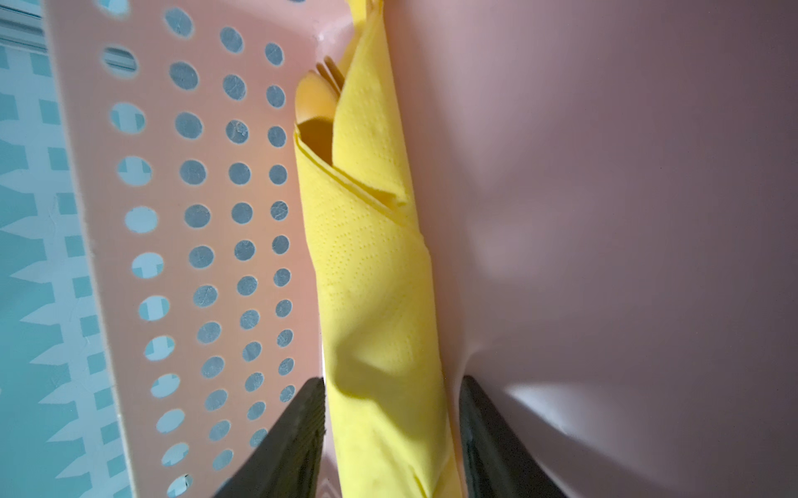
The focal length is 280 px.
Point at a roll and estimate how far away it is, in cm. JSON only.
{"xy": [375, 267], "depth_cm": 8.5}
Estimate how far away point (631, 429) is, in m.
0.070
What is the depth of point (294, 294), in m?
0.140
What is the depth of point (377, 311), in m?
0.087
